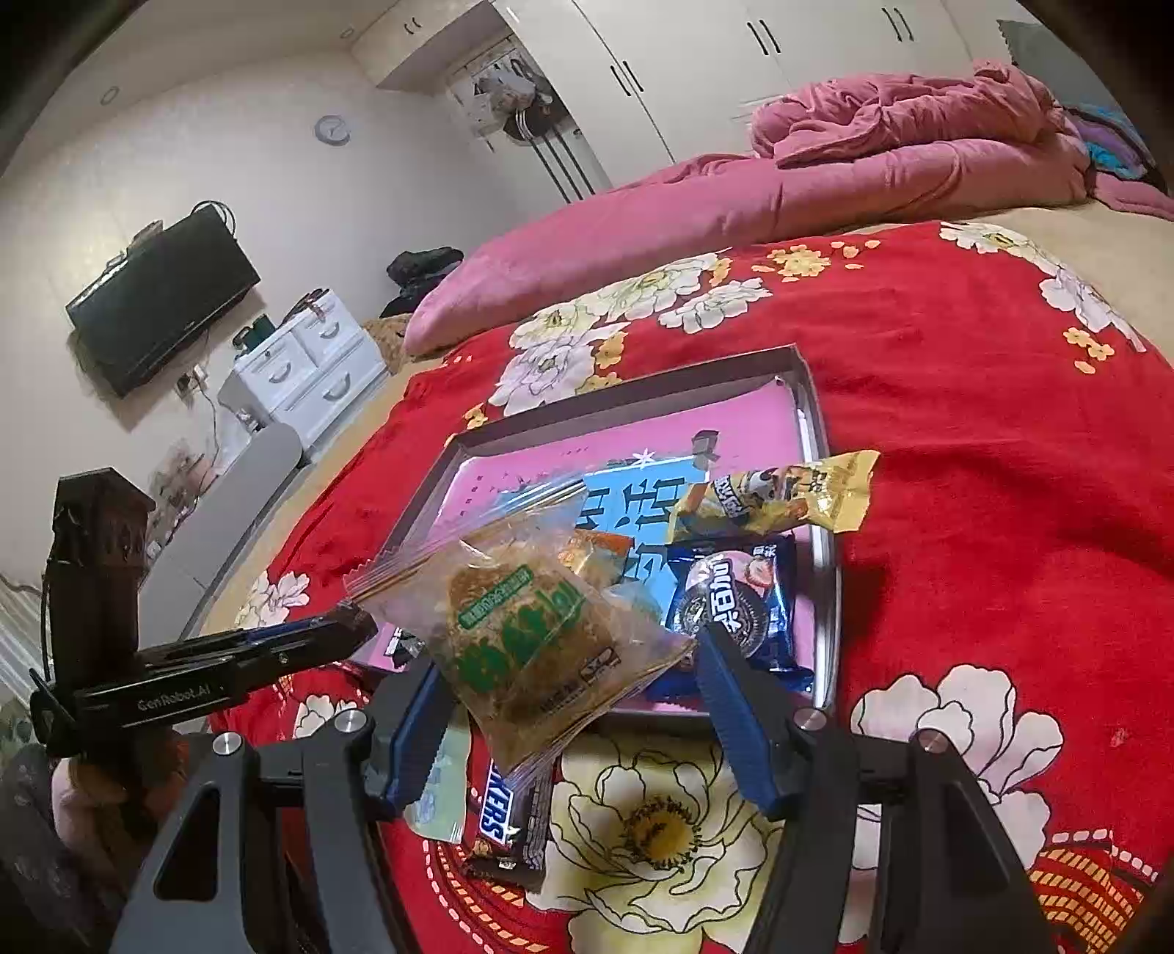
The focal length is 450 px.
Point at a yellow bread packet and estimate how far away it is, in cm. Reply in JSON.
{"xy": [825, 494], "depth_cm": 14.9}
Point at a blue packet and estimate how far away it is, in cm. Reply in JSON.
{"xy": [735, 584], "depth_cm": 17.0}
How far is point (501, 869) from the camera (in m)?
0.144
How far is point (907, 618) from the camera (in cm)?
14.2
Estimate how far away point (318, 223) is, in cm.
159.7
